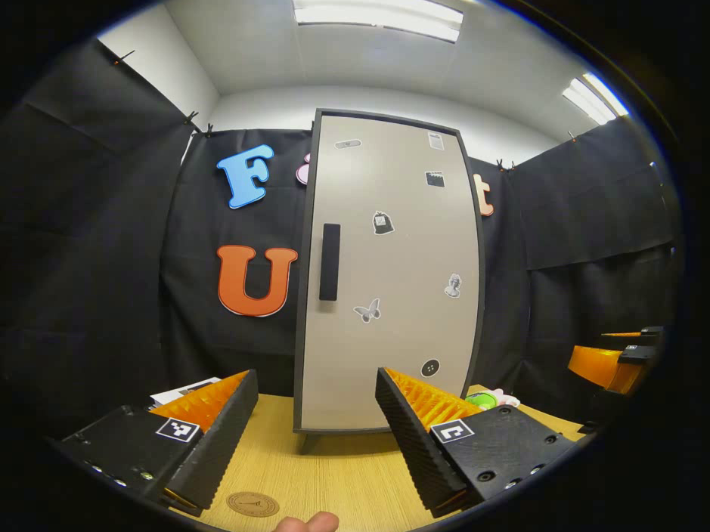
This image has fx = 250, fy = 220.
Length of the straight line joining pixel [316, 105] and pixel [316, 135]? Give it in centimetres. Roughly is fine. 130
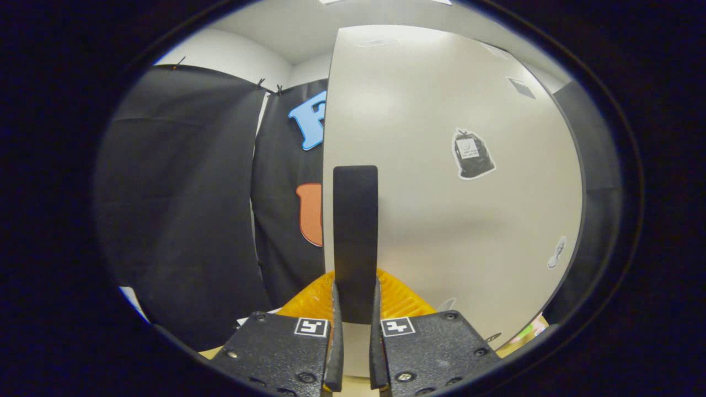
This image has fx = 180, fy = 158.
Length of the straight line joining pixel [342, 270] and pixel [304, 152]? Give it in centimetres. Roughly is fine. 83
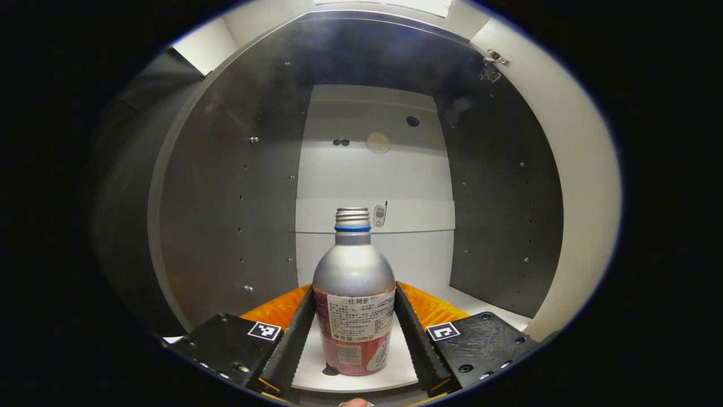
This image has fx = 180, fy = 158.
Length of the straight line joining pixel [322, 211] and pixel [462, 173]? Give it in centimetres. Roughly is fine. 30
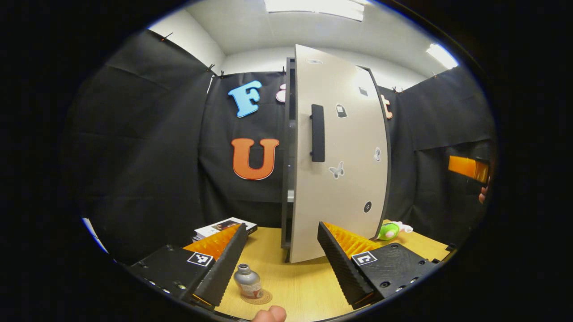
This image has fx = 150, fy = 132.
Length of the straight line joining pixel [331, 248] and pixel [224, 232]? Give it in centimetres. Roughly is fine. 10
